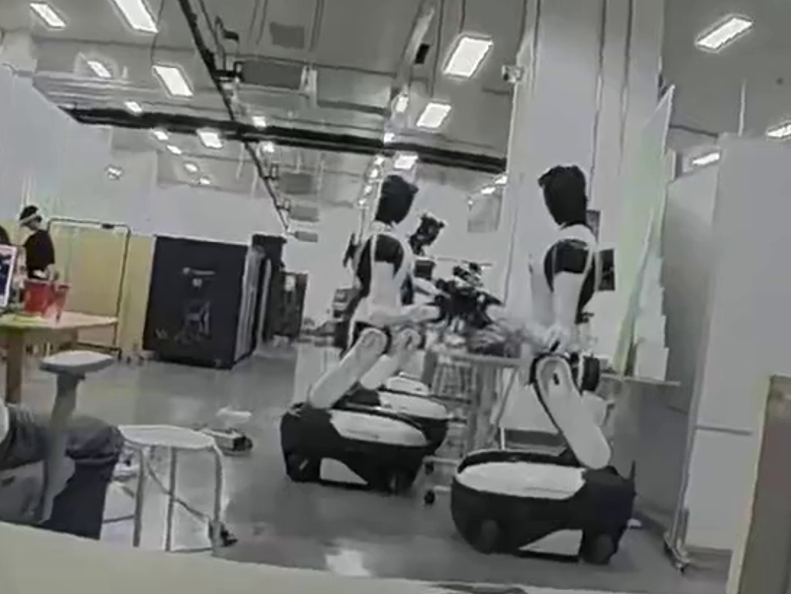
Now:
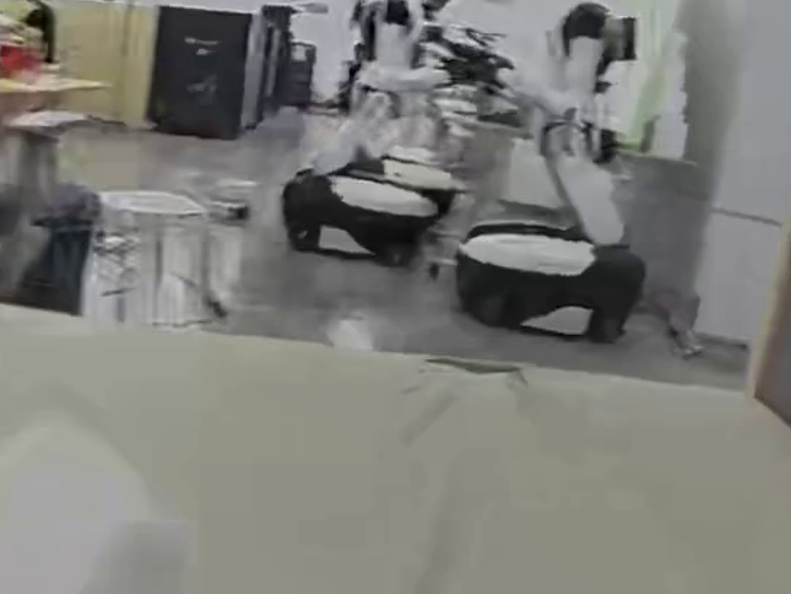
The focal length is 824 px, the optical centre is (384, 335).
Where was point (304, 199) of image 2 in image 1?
[302, 431]
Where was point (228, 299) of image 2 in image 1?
[233, 527]
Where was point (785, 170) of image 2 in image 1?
[754, 391]
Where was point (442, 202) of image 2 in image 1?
[435, 431]
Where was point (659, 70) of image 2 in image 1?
[638, 296]
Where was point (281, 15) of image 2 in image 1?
[272, 245]
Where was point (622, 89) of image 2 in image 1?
[603, 318]
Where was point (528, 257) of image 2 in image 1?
[521, 483]
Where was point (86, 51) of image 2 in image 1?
[86, 279]
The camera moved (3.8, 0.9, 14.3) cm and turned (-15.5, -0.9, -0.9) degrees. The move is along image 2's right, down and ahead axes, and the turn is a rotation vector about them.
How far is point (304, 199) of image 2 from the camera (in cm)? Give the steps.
Same point in image 1: (302, 431)
Lens distortion: small
Without the rotation = (302, 431) rotated by (15.5, 0.9, 0.9) degrees = (315, 205)
Shift in x = 315 − 304 = 11 px
Pixels from centre = 315 − 384 = -69 px
Depth = (focal length × move right − pixels from centre × move ahead) ÷ shift = (824 × 3.8 − (-69) × 14.3) ÷ 11 = (3131.2 − (-986.7)) ÷ 11 = 4117.9 ÷ 11 = 374.4 cm
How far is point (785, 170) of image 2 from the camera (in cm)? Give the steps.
Same point in image 1: (754, 391)
Lens distortion: too large to triangulate
Estimated depth ≈ 288.6 cm
